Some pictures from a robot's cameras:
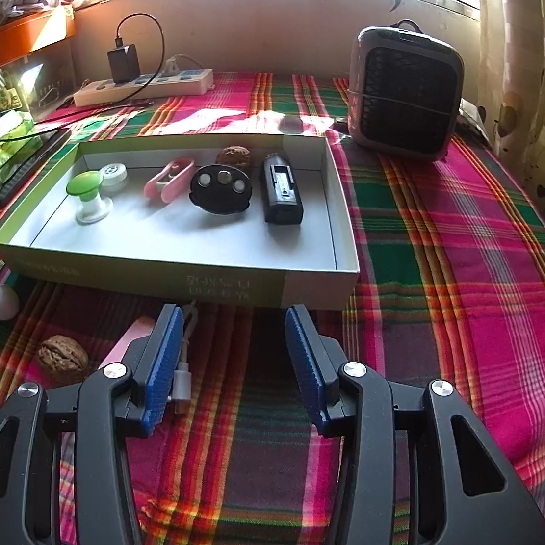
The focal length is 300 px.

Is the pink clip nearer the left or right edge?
left

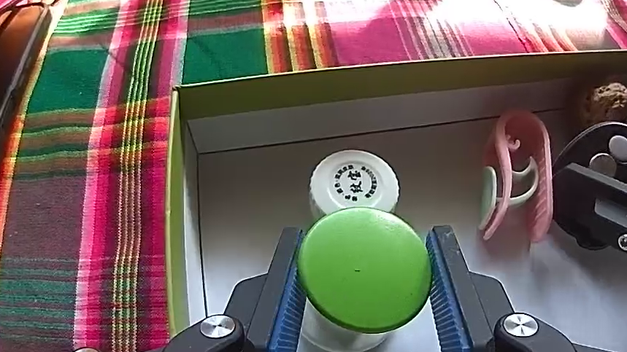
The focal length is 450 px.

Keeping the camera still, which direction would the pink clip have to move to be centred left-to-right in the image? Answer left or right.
left

